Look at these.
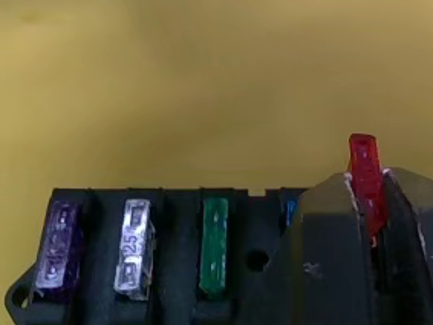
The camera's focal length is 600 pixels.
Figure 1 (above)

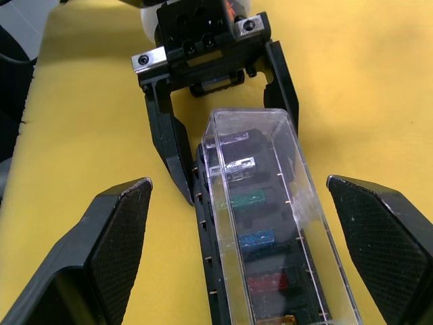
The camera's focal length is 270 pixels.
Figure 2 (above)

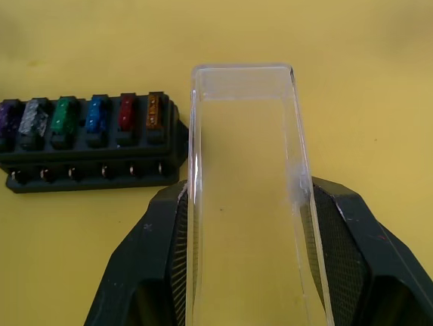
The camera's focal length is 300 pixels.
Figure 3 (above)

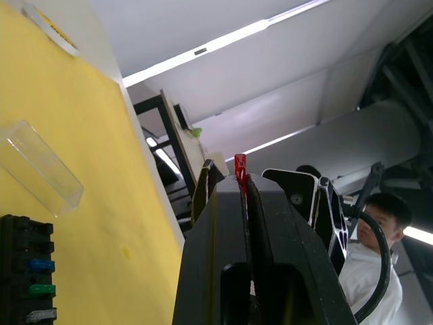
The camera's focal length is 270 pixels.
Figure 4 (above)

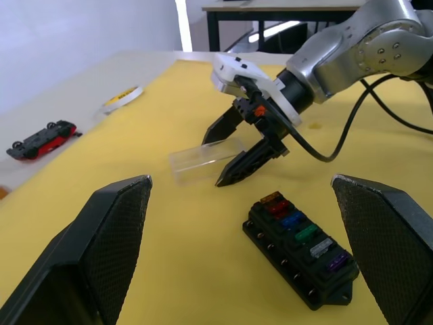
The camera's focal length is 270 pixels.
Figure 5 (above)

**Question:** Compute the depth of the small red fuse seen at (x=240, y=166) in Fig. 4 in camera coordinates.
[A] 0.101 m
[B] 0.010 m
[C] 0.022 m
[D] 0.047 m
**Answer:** A

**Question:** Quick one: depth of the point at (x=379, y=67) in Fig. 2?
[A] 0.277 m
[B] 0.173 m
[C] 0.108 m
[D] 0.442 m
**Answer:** B

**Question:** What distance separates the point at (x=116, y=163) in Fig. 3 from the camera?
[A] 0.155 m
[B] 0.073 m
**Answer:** A

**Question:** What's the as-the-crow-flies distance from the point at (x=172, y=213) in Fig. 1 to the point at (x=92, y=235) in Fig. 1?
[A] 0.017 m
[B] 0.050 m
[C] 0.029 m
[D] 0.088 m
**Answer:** A

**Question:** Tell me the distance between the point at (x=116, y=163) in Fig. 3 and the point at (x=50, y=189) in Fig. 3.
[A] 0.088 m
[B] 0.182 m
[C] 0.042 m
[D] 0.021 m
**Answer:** C

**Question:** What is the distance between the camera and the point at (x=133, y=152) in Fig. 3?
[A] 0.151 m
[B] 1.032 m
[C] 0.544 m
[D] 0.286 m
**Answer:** A

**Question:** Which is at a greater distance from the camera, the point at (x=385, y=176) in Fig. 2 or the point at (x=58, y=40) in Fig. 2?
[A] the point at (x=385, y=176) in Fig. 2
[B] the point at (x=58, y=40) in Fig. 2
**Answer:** B

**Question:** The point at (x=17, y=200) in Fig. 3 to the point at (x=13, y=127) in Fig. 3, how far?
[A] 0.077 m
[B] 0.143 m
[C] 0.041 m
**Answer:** C

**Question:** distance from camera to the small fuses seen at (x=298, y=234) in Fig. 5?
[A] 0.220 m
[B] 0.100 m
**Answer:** A

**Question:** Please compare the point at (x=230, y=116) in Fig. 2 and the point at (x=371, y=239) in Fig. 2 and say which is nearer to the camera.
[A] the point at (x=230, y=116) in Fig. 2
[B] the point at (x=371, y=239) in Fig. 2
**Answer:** B

